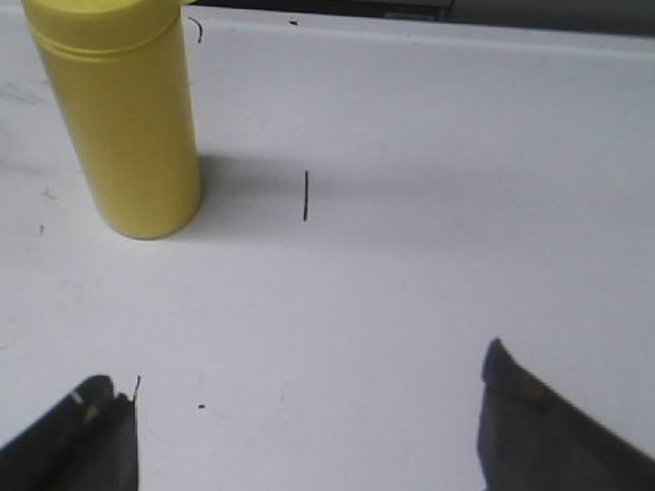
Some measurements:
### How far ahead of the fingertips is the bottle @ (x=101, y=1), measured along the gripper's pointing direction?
15.8cm

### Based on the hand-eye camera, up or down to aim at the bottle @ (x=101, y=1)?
up

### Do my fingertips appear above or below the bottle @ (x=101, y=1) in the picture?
below

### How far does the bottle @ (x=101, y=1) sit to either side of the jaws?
7.4cm left

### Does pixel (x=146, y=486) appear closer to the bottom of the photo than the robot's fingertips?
yes

